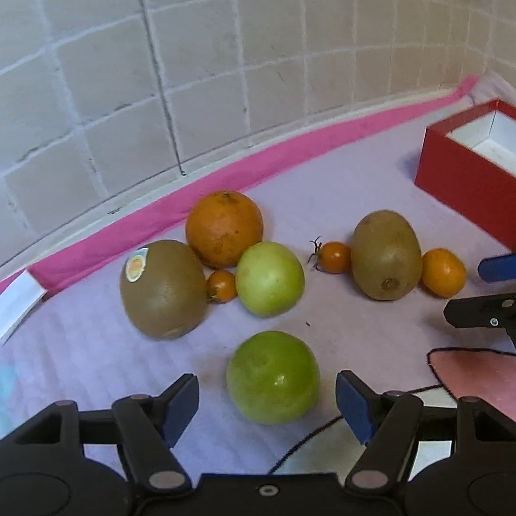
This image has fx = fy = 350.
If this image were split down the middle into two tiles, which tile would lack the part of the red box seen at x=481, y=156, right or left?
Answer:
left
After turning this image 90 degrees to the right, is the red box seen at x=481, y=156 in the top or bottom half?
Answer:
bottom
